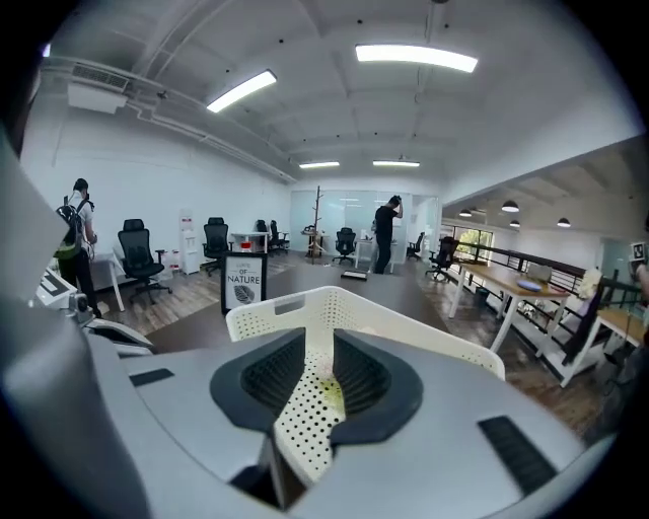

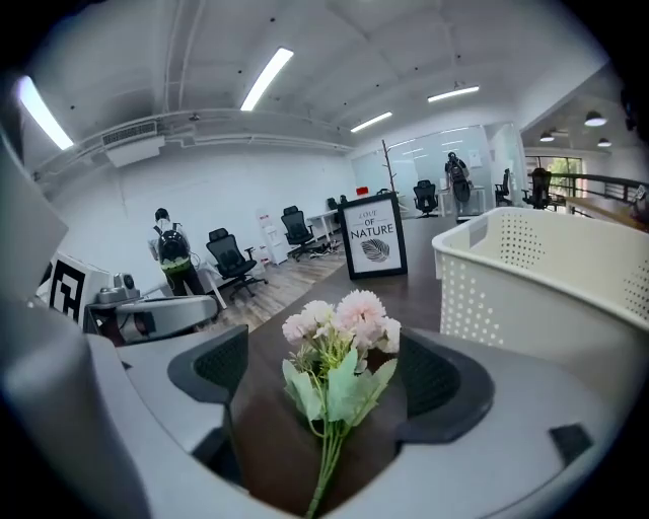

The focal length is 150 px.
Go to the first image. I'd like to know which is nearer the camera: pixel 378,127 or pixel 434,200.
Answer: Pixel 378,127
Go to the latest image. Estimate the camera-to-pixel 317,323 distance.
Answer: Around 0.13 m
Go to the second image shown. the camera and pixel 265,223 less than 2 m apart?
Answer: No
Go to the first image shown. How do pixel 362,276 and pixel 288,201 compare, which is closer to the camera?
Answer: Pixel 362,276
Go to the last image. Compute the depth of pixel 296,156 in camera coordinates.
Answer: Around 3.89 m
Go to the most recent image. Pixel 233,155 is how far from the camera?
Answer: Around 2.84 m
